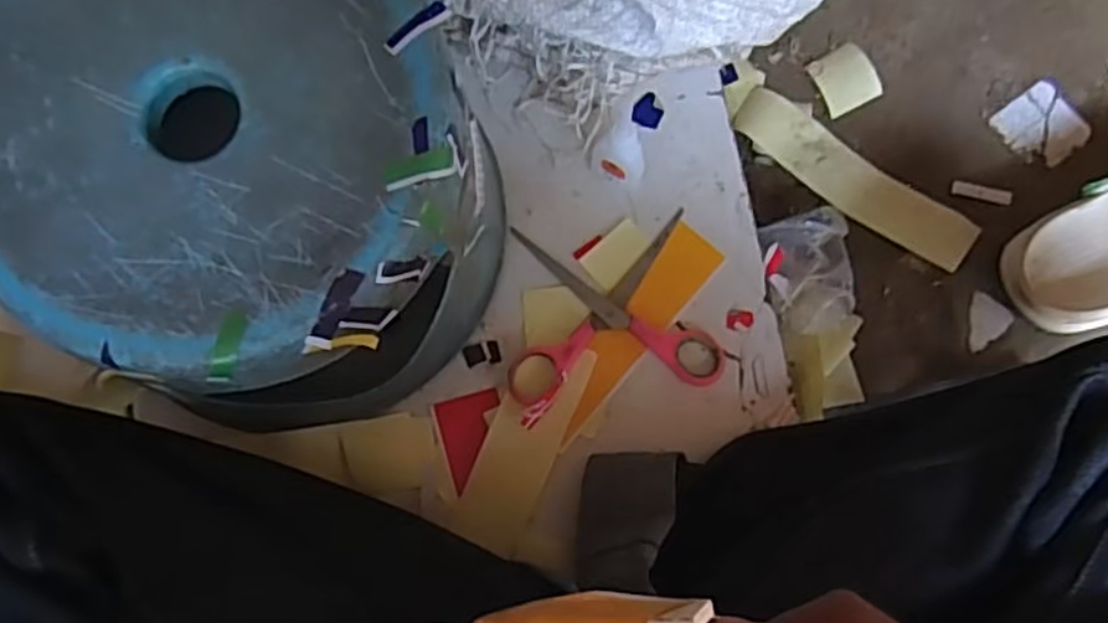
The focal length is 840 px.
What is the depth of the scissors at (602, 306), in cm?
51.3
